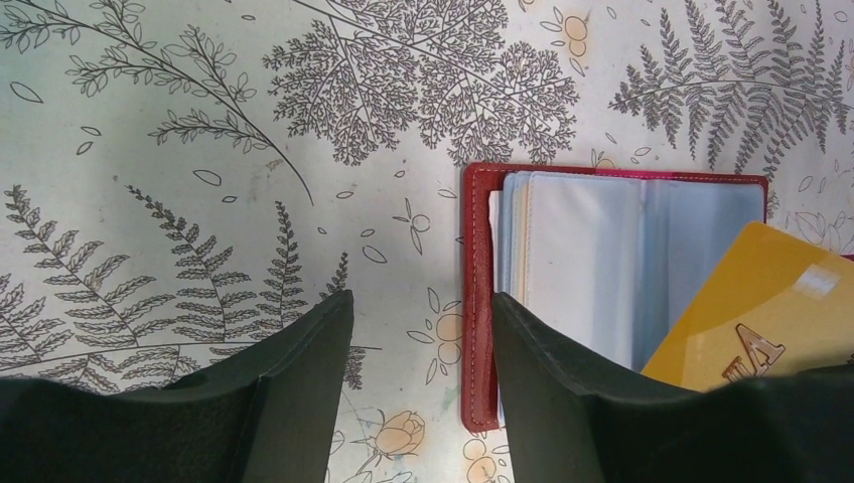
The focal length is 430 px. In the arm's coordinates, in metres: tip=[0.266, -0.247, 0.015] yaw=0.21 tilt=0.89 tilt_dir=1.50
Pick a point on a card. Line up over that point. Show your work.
Card: at (765, 322)
Spot straight below the gripper: (412, 295)
Gap right in the image ≈ 0.114 m
Gap up in the image ≈ -0.008 m
Image right, in the arm's axes = (cos(yaw), sin(yaw)) = (cos(0.21), sin(0.21)) = (0.978, 0.208)
Image up, in the arm's axes = (-sin(yaw), cos(yaw)) = (-0.208, 0.978)
Move = gap right × image right + gap up × image up = 0.114 × (0.978, 0.208) + (-0.008) × (-0.208, 0.978) = (0.113, 0.016) m
New position = tip + move = (0.266, -0.247) + (0.113, 0.016) = (0.379, -0.231) m
Distance to move = √(0.113² + 0.016²) = 0.114 m
Lined up before the move (within 0.02 m)? 0.114 ≥ 0.02, so no
